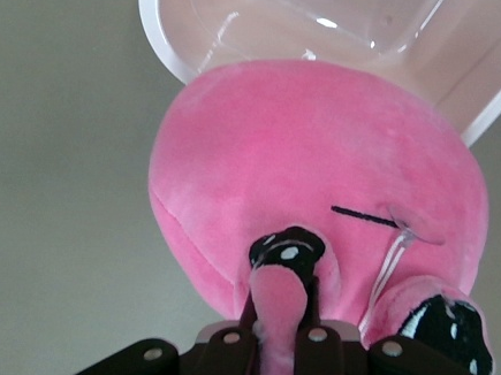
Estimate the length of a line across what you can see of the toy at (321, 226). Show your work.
Physical size ≈ 14.4 cm
Edges: (173, 251), (486, 199)
Size in pixels = √((486 - 173)² + (251 - 199)²) = 317 px
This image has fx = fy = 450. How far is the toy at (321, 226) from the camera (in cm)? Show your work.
Depth = focal length · physical size / size in pixels = 450 · 14.4 / 317 = 20.4 cm
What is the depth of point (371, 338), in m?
0.158
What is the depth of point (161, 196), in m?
0.198
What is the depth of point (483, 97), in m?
0.289
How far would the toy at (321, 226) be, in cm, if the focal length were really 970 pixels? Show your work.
Depth = focal length · physical size / size in pixels = 970 · 14.4 / 317 = 44.1 cm
